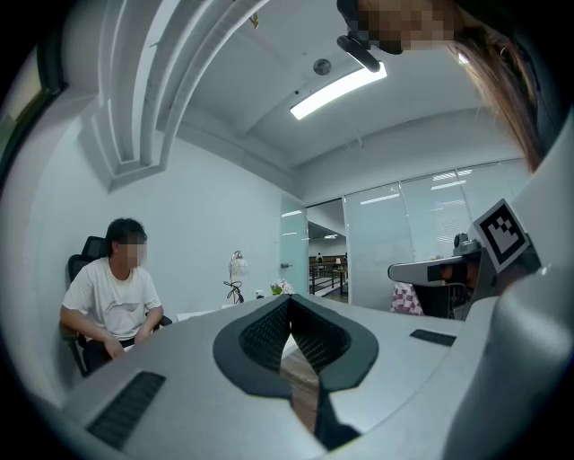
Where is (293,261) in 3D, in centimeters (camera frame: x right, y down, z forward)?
(10.8, 63.4, 257.0)

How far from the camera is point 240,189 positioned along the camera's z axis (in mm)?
1935

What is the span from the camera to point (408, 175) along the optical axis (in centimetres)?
180.9

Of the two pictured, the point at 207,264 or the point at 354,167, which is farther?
the point at 354,167

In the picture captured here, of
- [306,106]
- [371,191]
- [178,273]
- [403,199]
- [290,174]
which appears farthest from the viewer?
[290,174]

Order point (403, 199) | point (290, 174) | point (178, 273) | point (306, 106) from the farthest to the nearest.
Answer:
1. point (290, 174)
2. point (403, 199)
3. point (306, 106)
4. point (178, 273)

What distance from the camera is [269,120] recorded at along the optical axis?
2098 millimetres

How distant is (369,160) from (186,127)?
3.25m

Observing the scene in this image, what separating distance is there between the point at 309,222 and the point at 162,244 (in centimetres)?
288.4

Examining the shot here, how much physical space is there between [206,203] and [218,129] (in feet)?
4.65

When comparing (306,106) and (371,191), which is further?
(371,191)

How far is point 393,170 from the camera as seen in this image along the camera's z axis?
2.00 metres

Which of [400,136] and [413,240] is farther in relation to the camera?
[400,136]

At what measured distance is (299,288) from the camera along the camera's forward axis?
2.55 metres

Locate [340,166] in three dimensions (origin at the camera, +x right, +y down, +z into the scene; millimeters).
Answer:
(1160, -1390, 2746)

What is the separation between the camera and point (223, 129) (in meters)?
1.92

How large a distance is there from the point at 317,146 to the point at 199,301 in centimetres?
344.7

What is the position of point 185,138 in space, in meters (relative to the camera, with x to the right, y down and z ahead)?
(-1.441, -1.266, 1.414)

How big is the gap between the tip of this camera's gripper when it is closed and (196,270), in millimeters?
1624

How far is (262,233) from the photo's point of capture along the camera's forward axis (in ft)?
6.95

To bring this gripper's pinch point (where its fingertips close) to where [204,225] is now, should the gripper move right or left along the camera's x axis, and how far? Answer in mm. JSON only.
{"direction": "left", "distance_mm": 1006}

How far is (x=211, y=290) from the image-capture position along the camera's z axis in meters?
1.37

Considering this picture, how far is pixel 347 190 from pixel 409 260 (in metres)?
1.71

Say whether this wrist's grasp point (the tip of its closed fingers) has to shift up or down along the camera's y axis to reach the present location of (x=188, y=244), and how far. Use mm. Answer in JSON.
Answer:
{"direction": "down", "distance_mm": 119}

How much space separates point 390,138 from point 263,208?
113.62 inches

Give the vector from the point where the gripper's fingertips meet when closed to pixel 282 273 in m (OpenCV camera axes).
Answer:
(-0.099, 0.727, 2.195)

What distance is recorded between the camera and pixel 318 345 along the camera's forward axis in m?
0.07
